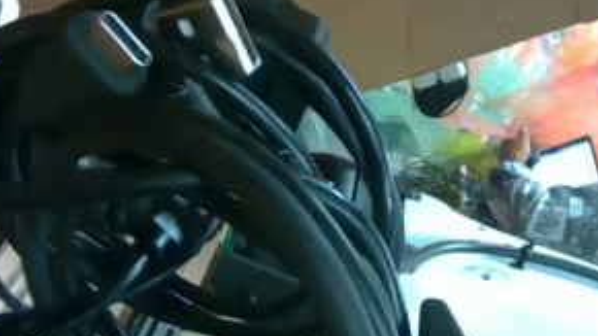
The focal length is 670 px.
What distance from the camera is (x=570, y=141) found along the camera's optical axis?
8.105ft

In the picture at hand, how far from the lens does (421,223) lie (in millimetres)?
320

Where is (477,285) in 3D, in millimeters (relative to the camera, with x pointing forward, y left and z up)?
(303, -82, -53)

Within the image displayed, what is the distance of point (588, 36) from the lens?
7.491 ft

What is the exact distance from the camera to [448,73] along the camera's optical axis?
136.9 cm

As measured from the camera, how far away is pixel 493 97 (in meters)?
2.477

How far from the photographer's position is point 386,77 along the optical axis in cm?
86.1

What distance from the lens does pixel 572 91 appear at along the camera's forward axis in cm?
239.3

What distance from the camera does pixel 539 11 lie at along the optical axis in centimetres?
77.8

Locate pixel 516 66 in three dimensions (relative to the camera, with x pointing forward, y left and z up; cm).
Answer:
(240.2, -81.5, 37.5)

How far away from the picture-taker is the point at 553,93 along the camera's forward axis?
7.923 feet
